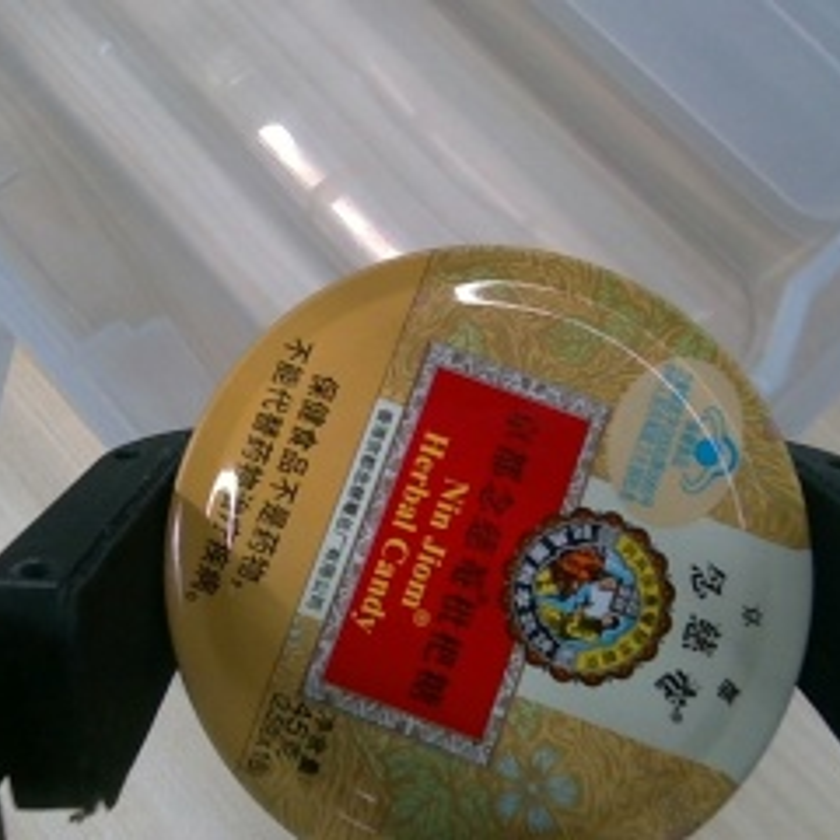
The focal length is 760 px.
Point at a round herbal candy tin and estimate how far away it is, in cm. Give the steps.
Location: (491, 575)
Endpoints: (173, 542), (806, 542)
Size in pixels = 806 - 173 = 633 px
Real size ≈ 6.0 cm
Distance from the camera = focal length · real size / size in pixels = 760 · 6.0 / 633 = 7.2 cm
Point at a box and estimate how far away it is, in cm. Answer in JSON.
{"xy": [110, 169], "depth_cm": 26.4}
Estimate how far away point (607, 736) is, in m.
0.069
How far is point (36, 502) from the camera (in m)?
0.234
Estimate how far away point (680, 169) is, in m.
0.272
